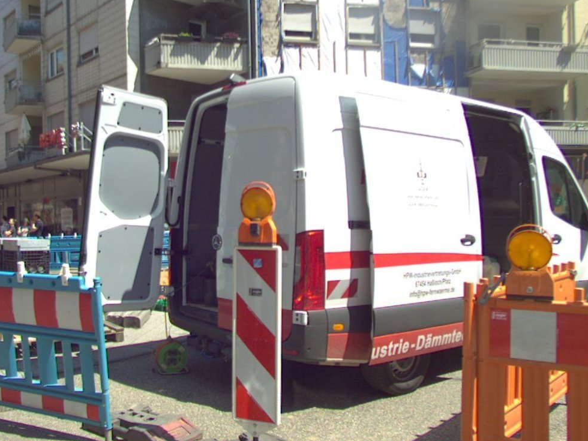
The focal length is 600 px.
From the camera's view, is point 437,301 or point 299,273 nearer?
point 299,273

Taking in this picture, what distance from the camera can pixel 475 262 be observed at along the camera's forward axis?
16.1ft

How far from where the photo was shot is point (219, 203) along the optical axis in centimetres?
562

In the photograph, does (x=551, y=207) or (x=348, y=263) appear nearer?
(x=348, y=263)

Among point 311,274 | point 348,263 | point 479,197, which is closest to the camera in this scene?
point 311,274

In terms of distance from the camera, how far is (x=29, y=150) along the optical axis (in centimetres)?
2348

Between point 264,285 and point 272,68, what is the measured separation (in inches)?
65.3

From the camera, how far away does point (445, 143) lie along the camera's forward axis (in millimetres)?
4766

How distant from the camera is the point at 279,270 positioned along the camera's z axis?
365cm

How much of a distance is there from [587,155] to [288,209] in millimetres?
3686

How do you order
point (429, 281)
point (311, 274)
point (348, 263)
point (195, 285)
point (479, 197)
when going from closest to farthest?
point (311, 274) < point (348, 263) < point (429, 281) < point (479, 197) < point (195, 285)

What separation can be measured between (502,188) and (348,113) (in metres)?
1.73

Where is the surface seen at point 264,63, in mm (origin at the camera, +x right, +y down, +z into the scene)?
(-238, -1198, 4749)

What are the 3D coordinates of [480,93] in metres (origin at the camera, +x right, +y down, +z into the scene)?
(1.49, -1.01, 5.26)

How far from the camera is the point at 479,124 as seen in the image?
5.16 metres

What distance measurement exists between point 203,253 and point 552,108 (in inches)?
152

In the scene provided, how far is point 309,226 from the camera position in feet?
12.5

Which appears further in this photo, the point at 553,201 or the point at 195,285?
the point at 553,201

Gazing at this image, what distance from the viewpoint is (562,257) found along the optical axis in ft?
21.6

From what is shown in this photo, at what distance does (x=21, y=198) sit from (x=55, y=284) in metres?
22.1

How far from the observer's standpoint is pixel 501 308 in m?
5.03

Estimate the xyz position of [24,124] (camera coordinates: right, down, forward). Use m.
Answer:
(-12.40, -4.32, 25.92)

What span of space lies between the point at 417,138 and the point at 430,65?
721mm
